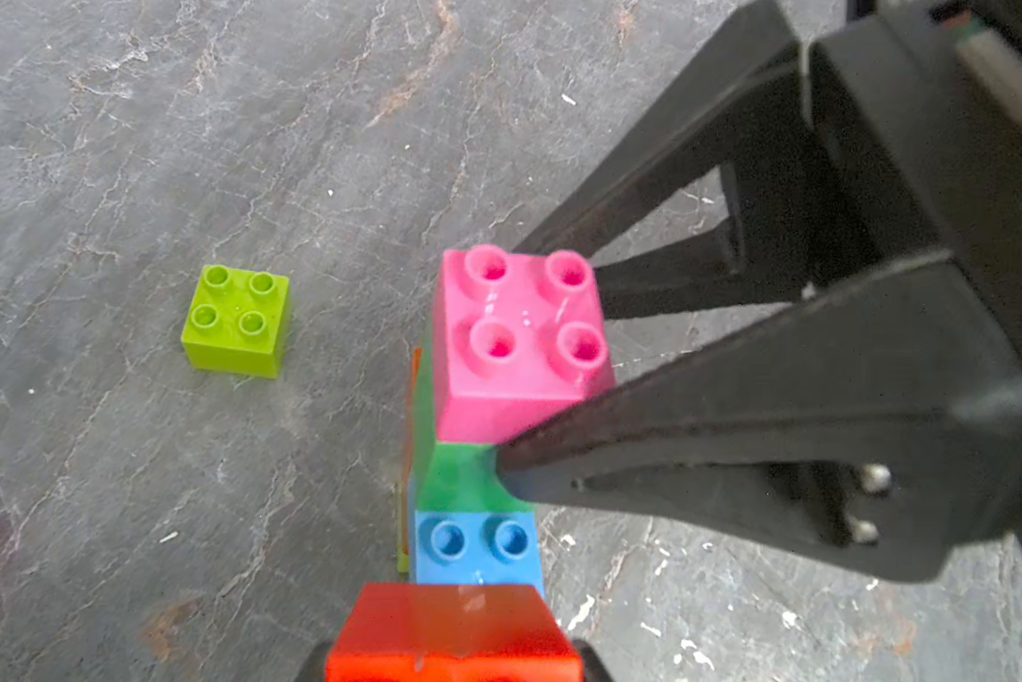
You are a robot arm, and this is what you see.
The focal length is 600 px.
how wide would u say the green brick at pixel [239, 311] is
About 34 millimeters, judging by the image.
